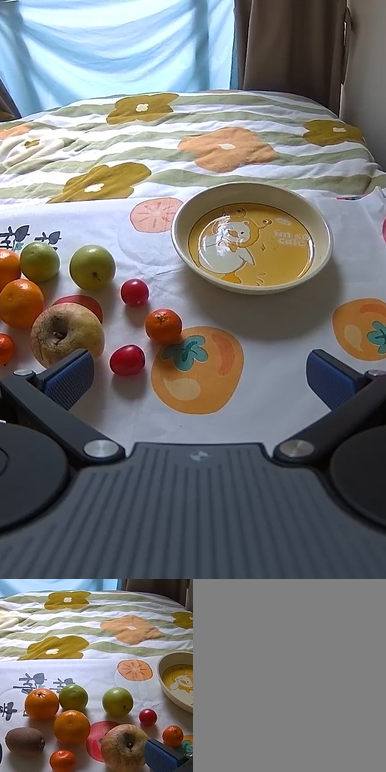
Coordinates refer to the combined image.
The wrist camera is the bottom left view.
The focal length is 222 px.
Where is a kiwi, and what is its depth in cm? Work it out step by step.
Position in the image: (25, 741)
Edge pixels: (25, 727), (25, 756)
Apparent span = 756 - 727 = 29 px
Actual span: about 4.5 cm
Distance from the camera = focal length * actual span / apparent span = 222 * 4.5 / 29 = 34.4 cm
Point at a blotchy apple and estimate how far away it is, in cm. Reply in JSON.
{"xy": [123, 748], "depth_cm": 28.2}
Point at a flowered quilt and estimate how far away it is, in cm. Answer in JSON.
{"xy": [47, 628], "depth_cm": 101.9}
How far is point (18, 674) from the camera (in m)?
0.49
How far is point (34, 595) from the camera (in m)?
1.29
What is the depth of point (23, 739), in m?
0.32
